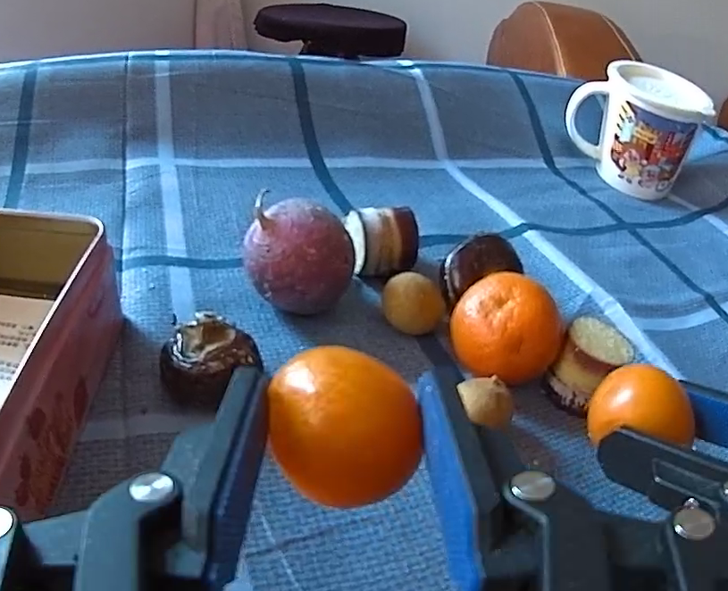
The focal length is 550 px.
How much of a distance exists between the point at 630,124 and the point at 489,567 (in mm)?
414

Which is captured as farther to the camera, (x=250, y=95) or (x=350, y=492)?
(x=250, y=95)

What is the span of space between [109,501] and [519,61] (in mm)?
1721

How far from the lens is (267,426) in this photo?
0.382 ft

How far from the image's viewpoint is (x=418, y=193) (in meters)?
0.369

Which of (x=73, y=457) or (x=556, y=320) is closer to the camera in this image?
(x=73, y=457)

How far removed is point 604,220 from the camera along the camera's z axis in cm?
37.8

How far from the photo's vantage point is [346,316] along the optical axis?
0.832 feet

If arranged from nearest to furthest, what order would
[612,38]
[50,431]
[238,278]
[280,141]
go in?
[50,431], [238,278], [280,141], [612,38]

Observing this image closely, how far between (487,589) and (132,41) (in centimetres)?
210.4

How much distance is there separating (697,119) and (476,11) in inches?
85.47

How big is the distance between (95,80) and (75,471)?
0.974 feet

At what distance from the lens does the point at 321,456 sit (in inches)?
4.43

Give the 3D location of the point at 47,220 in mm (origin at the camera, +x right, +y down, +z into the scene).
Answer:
(-131, -29, 198)

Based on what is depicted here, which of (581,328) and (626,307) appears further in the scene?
(626,307)

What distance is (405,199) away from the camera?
0.355m

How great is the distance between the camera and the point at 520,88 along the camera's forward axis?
0.458 meters

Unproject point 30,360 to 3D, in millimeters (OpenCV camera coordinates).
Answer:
(-98, 21, 140)

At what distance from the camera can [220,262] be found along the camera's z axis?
27.5cm

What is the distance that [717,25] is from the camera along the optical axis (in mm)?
1996

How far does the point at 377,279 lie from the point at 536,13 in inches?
56.63

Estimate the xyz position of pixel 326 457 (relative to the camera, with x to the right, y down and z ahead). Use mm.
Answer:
(-8, 35, 112)

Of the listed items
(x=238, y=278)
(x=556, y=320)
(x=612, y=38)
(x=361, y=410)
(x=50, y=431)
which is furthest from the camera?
(x=612, y=38)
